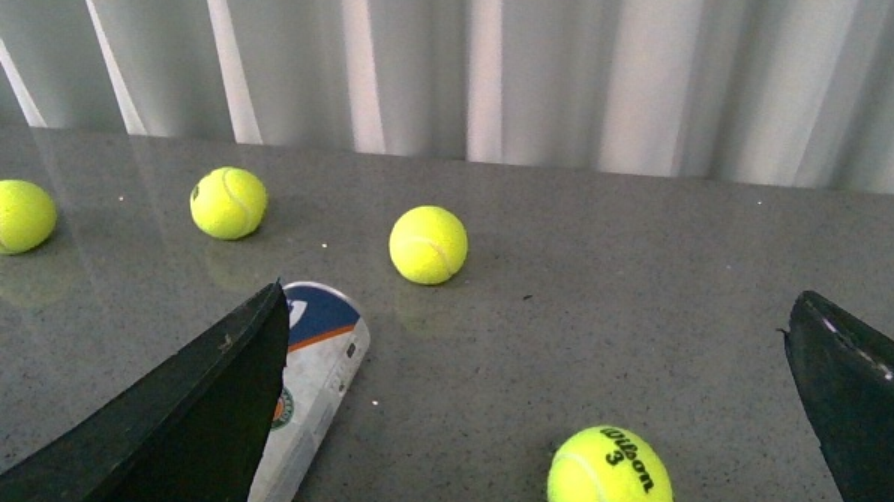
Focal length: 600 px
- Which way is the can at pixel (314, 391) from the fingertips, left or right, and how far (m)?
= 0.11 left
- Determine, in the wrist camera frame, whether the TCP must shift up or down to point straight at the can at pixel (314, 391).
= down
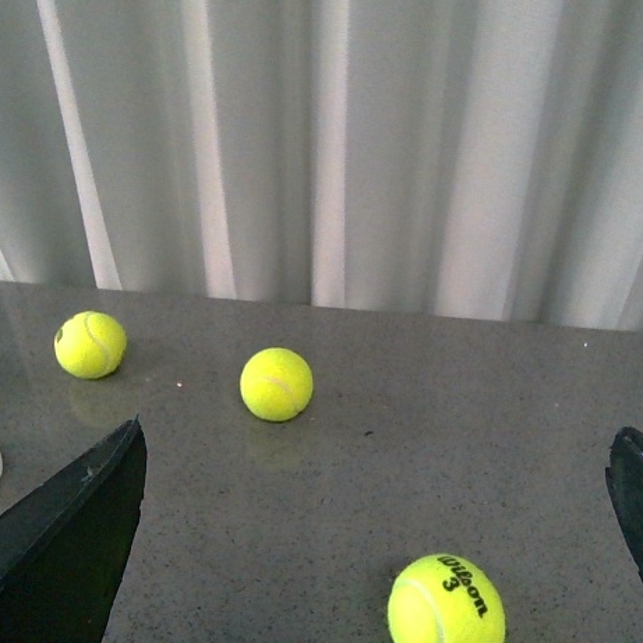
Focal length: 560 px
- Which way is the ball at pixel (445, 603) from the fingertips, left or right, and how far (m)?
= 0.06 right
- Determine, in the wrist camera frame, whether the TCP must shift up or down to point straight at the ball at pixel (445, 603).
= down
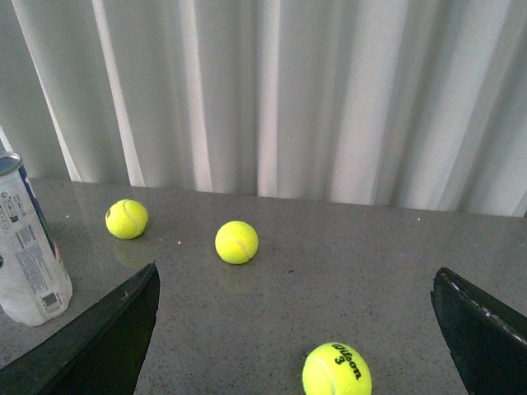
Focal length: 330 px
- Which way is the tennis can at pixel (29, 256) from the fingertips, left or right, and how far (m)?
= 0.27 left
